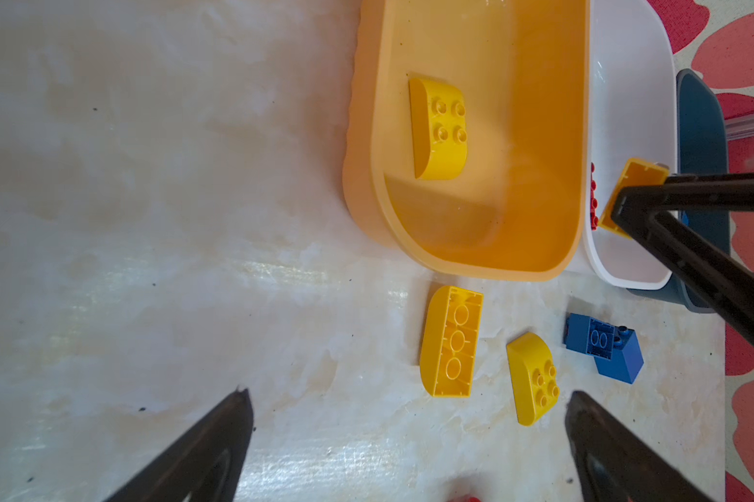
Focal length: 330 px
3D distance between the studs-up yellow brick at column 438, row 107 and the yellow tub at column 474, row 10 = 4.3 inches
the studs-up yellow brick at column 438, row 107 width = 1.4 inches
lens-to-yellow tub distance = 10.3 inches
